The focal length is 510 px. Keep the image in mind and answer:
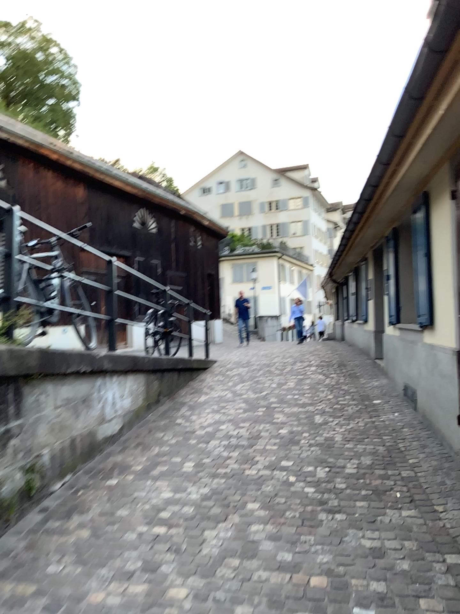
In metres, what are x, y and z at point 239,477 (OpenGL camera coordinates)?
(0.08, -1.32, -3.82)

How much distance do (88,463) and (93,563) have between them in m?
1.65

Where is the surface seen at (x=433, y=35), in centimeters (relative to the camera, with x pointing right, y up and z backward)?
(106, 137, -264)

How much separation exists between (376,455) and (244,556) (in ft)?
6.07

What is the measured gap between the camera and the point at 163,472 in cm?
397

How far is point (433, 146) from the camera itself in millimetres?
3764

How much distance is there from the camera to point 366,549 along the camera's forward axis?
276cm

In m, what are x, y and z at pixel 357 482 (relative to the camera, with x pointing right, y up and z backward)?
(0.92, -1.30, -3.66)

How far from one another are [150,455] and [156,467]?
0.32 meters

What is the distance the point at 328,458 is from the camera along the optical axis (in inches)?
165

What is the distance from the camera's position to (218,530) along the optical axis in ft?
9.90

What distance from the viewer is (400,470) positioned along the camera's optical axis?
386 centimetres

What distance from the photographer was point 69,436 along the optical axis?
13.1ft

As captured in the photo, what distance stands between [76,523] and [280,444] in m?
2.03

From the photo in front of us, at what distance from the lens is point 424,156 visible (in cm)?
400

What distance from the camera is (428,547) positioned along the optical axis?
278cm
